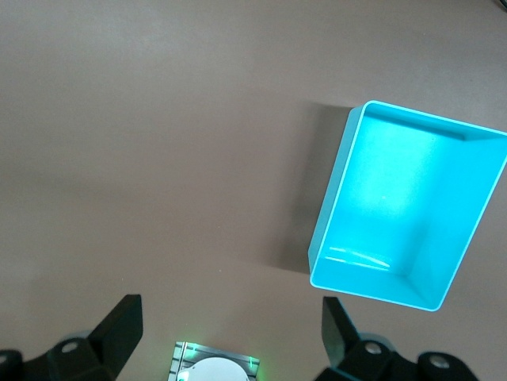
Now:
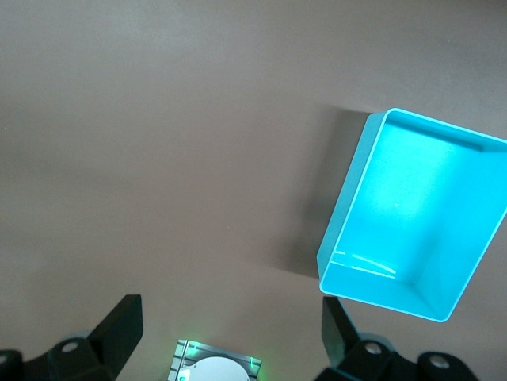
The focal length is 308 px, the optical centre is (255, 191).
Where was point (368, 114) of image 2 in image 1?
[350, 109]
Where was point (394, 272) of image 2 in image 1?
[387, 265]
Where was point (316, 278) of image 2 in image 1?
[308, 273]
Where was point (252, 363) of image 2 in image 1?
[251, 362]
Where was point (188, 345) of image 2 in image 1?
[186, 347]
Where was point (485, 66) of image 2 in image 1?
[461, 56]
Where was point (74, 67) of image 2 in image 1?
[60, 77]
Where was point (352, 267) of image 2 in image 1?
[345, 261]
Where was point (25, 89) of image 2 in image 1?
[14, 100]
